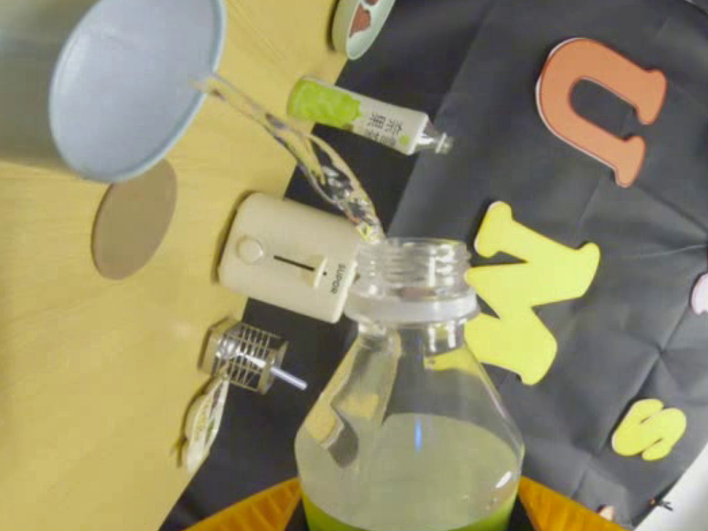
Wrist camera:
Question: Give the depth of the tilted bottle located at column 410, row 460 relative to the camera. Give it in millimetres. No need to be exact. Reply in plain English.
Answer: I'd estimate 84 millimeters.

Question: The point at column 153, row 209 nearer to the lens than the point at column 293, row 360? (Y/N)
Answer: Y

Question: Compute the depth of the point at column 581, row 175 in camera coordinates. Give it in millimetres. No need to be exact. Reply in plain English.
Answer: It's 735 millimeters away.

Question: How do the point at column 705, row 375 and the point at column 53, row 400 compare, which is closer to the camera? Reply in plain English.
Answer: The point at column 53, row 400 sits closer.

